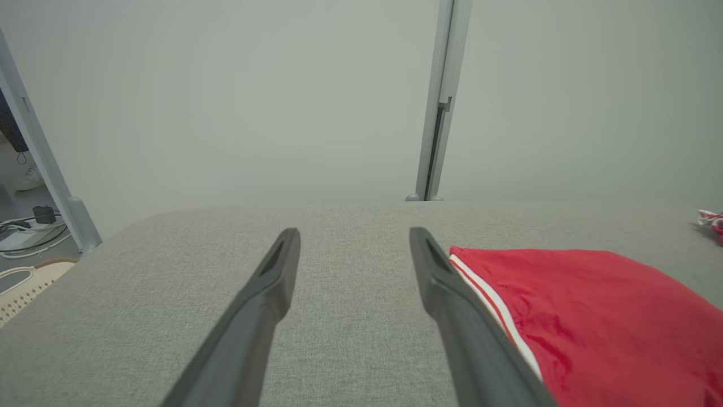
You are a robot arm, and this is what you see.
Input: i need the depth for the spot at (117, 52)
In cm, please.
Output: Around 59.1 cm
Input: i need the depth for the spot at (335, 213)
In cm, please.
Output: Around 42.9 cm
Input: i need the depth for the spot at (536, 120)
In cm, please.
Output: Around 70.5 cm
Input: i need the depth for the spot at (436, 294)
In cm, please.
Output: Around 8.0 cm
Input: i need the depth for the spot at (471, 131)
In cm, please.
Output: Around 71.4 cm
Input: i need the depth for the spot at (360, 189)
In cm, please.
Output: Around 79.3 cm
